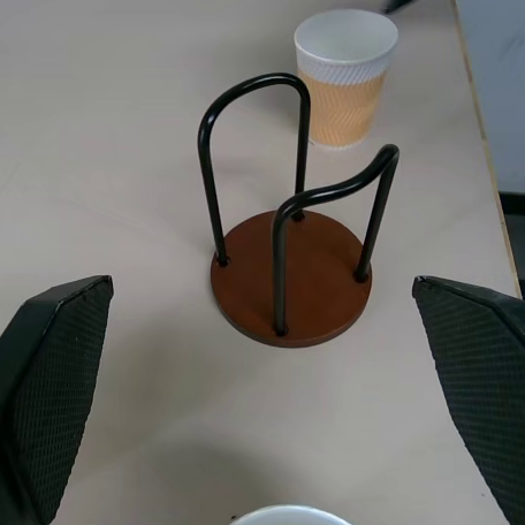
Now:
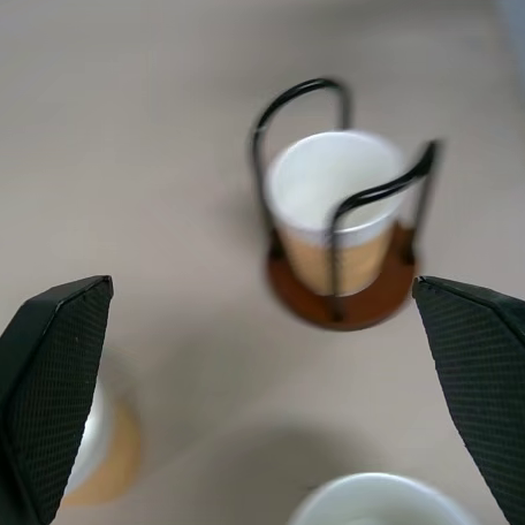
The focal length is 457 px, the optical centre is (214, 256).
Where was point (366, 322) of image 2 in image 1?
[310, 340]
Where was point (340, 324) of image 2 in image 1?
[283, 339]
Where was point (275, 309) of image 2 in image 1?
[217, 319]
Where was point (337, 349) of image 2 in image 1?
[278, 366]
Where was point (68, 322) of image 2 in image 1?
on the gripper
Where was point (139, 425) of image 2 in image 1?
hidden
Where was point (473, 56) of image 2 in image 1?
[438, 82]
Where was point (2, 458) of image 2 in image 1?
on the gripper
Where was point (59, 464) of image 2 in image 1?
on the gripper
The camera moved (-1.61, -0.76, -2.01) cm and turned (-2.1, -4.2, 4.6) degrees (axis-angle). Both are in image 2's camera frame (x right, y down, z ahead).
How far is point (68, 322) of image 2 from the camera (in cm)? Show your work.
Match in image 1: it moves with the camera, so can't triangulate
Depth: about 7.8 cm
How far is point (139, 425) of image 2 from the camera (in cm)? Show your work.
Match in image 1: hidden, so can't triangulate
Depth: about 29.2 cm
